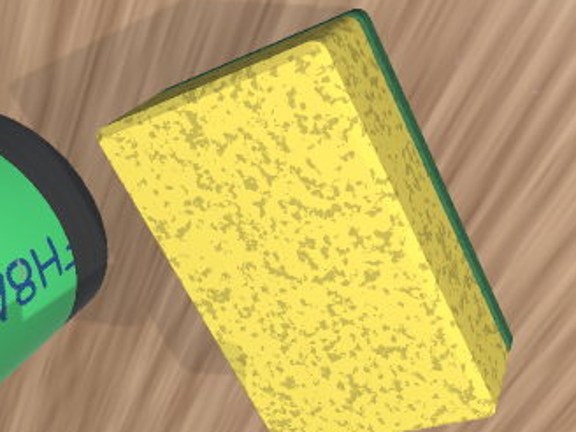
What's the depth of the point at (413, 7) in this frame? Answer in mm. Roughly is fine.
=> 173
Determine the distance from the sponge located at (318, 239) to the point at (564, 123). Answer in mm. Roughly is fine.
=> 60
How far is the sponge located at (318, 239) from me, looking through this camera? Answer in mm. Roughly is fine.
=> 173
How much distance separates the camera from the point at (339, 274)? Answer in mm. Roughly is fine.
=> 175
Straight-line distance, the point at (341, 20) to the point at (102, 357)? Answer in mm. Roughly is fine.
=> 144
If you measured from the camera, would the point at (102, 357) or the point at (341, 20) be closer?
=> point at (341, 20)
